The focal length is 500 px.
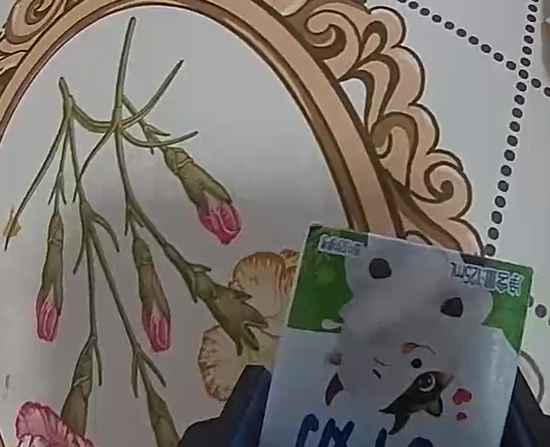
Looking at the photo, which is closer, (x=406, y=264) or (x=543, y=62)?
(x=406, y=264)

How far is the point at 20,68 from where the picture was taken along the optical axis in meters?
0.176

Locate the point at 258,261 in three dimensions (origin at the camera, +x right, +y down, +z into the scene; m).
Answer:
(-0.004, 0.010, 0.133)

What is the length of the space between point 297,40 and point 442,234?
7.4 cm

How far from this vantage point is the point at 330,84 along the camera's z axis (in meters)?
0.141

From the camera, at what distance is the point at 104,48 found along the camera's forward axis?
0.546 ft

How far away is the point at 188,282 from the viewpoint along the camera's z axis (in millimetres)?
137

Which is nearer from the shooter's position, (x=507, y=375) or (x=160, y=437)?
(x=507, y=375)

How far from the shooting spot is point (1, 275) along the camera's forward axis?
0.155 m

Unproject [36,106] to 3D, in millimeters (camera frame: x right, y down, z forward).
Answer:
(-91, -43, 169)

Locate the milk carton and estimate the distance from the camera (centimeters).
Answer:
(388, 424), 8.8 centimeters

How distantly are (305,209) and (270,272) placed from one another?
0.019 m

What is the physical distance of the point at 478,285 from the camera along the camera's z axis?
9.1cm

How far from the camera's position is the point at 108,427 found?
13.2 cm

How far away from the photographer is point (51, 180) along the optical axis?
158 mm

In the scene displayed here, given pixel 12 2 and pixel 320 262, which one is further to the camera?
pixel 12 2

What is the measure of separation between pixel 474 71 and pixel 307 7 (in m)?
0.057

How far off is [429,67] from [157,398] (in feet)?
0.400
